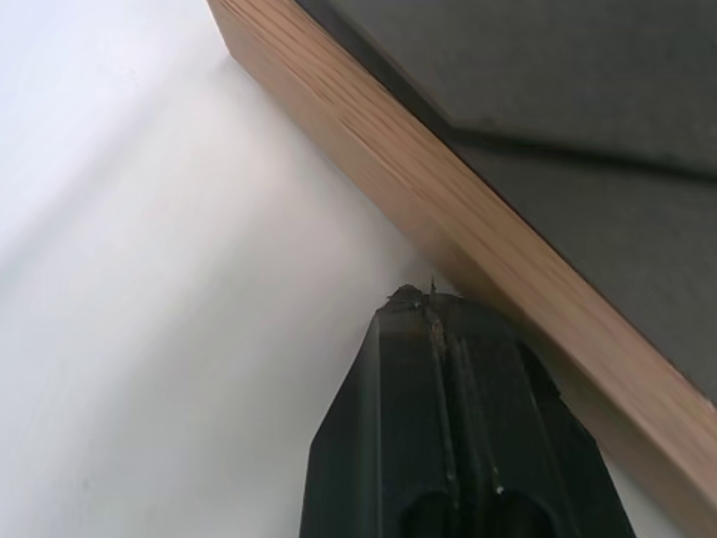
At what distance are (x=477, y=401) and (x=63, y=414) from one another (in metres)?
0.07

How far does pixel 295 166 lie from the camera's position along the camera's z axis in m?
0.11

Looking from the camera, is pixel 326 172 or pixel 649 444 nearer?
pixel 649 444

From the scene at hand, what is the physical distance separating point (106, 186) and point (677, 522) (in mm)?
111

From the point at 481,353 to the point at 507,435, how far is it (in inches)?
0.43

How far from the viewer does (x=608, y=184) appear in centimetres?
8.3

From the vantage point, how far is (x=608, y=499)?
0.06 m

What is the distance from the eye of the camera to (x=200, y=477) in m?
0.10

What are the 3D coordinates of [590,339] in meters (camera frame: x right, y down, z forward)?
(0.031, 0.009, 0.077)

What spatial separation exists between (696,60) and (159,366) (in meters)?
0.10

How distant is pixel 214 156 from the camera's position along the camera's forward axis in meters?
0.11

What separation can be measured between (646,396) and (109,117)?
4.24 inches

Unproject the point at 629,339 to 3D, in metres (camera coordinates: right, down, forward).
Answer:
(0.036, 0.009, 0.076)

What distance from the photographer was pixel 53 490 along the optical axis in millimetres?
97

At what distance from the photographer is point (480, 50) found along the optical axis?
0.09m

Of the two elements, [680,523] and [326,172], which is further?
[326,172]

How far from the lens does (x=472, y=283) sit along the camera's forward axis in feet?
0.28

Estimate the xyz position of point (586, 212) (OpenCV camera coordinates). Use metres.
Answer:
(0.032, -0.008, 0.082)

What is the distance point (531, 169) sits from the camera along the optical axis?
0.08 metres

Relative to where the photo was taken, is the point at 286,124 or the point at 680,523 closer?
the point at 680,523

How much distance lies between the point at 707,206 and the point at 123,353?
96 millimetres
